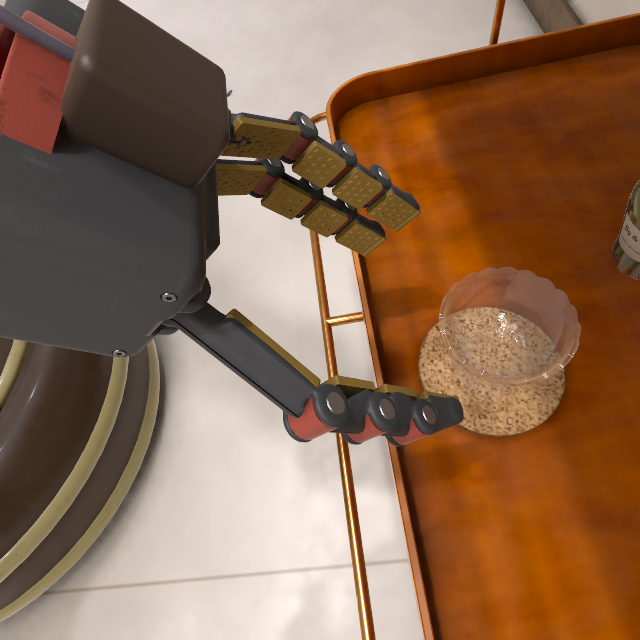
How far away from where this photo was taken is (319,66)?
1008 millimetres

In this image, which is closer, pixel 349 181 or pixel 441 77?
pixel 349 181

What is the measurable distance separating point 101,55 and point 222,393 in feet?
1.891

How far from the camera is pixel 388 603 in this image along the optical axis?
48.2cm

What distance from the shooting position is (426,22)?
1029mm

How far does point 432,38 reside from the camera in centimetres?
99.3

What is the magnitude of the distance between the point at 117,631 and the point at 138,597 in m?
0.038

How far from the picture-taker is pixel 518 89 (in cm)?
47.0

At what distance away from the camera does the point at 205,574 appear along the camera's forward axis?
52.4cm

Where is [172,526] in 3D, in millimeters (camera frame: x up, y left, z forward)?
(-260, 185, 558)

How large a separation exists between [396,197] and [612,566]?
0.243 m

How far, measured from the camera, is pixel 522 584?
0.257 metres

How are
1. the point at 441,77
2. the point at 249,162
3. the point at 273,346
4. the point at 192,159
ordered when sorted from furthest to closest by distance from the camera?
1. the point at 441,77
2. the point at 249,162
3. the point at 273,346
4. the point at 192,159

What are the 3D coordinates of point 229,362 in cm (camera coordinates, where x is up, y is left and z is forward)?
(-1.3, 2.8, 13.7)

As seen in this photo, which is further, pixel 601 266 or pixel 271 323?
pixel 271 323

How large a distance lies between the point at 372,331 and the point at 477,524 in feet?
0.460

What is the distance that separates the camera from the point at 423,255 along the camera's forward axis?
0.383m

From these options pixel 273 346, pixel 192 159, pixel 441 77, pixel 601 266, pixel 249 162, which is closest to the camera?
pixel 192 159

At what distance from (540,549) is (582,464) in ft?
0.198

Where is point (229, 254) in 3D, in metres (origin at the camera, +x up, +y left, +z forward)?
(0.113, 0.157, 0.769)

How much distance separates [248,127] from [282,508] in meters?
0.486

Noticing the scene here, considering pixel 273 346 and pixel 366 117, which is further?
pixel 366 117

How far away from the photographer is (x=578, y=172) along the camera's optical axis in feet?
1.318
